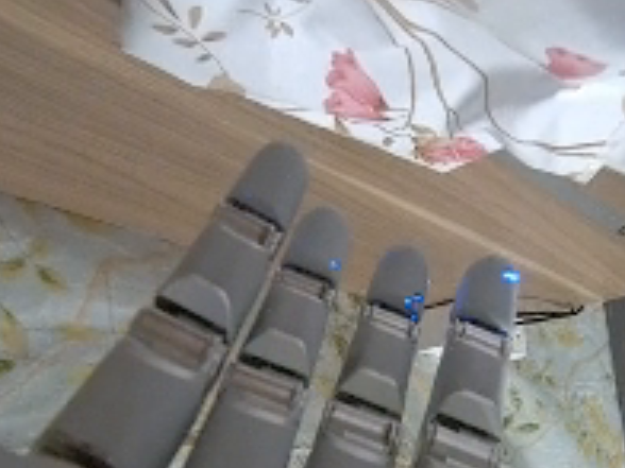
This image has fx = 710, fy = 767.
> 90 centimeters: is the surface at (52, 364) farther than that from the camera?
No.
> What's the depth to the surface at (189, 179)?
49.8 centimeters.
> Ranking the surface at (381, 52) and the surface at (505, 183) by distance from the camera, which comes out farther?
The surface at (505, 183).
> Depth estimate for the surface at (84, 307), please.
49.5 centimeters.
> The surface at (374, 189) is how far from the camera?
52.0 centimeters.
